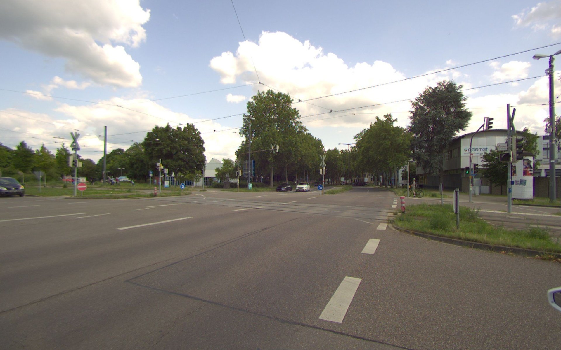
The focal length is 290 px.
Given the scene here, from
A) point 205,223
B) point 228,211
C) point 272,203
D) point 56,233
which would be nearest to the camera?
point 56,233

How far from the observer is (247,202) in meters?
17.8

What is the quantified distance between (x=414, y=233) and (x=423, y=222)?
0.94 m

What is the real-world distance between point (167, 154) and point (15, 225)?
5296 cm

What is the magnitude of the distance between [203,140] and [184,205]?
49.9m

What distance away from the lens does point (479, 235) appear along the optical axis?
6.43 m

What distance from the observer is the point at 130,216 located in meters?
10.3

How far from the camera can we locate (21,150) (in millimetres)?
46644

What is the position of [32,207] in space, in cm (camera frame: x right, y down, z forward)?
(-1194, 138, 1373)

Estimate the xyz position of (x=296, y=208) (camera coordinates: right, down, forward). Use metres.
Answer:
(0.67, 1.50, 14.15)

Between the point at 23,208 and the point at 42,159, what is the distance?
135 ft

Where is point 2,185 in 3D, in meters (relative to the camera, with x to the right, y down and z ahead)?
(-22.55, 0.62, 23.15)

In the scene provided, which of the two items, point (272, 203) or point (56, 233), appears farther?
point (272, 203)

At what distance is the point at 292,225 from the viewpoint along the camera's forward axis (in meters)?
8.75

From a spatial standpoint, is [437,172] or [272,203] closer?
[272,203]

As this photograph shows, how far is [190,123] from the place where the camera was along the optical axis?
2413 inches

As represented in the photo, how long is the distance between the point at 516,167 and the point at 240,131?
4404 cm

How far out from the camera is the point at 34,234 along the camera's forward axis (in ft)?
23.1

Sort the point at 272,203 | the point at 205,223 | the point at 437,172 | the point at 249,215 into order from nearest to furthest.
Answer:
the point at 205,223 < the point at 249,215 < the point at 272,203 < the point at 437,172

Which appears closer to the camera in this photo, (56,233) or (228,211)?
(56,233)

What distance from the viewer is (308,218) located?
1035cm

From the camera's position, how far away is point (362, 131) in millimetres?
61652

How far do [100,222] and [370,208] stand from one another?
1141 centimetres
